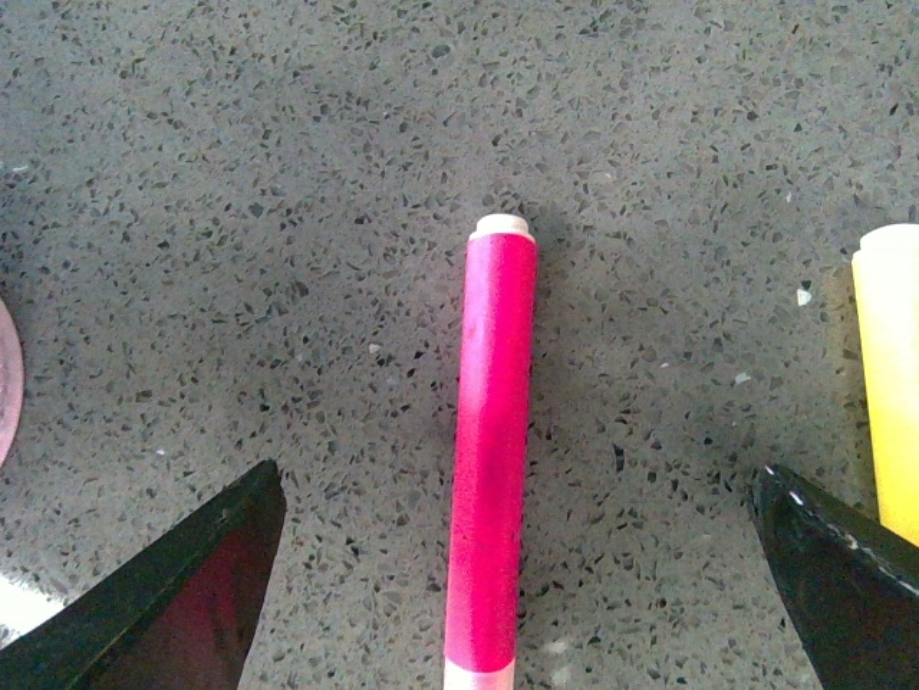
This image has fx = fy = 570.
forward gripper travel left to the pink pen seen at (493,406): 0.022m
